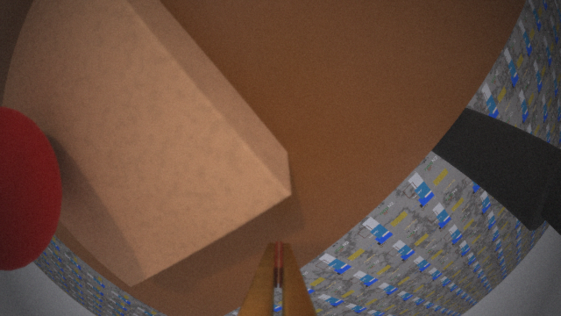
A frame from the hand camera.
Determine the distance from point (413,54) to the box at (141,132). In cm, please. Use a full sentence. As the crow flies, point (413,54) to the box at (141,132) is 10.4 centimetres.
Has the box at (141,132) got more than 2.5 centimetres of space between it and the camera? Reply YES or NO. YES
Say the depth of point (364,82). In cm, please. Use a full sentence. The distance between the lens and point (364,82) is 7.9 centimetres.
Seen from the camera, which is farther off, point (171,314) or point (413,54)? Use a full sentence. Between point (171,314) and point (413,54), the more distant from the lens is point (171,314).
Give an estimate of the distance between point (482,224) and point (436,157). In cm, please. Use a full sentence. The segment joining point (482,224) and point (436,157) has a length of 96.0 centimetres.
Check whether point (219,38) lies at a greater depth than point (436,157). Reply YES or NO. NO
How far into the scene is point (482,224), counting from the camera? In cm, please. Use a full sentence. The range from the camera to point (482,224) is 110.8 centimetres.
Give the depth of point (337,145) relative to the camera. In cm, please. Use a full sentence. Point (337,145) sits 9.0 centimetres from the camera.
